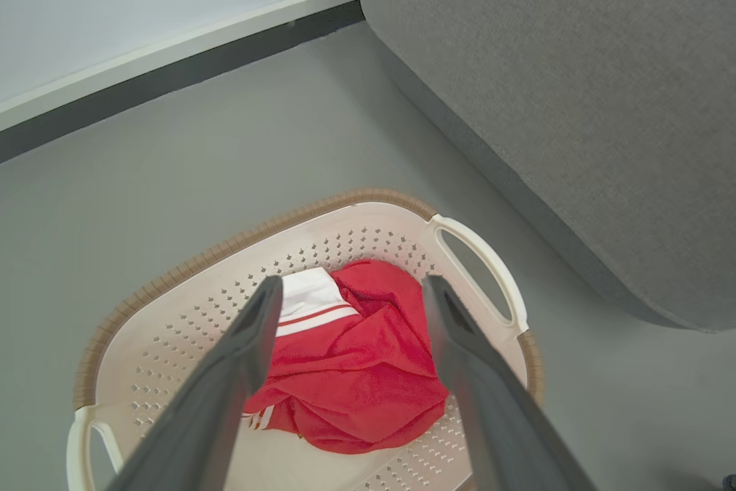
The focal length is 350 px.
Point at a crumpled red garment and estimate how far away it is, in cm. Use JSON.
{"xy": [351, 368], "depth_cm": 33.0}
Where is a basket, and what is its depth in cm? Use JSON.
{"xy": [176, 277], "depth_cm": 25.6}
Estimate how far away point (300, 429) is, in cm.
33.5
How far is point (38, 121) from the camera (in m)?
0.425
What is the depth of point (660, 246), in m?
0.286
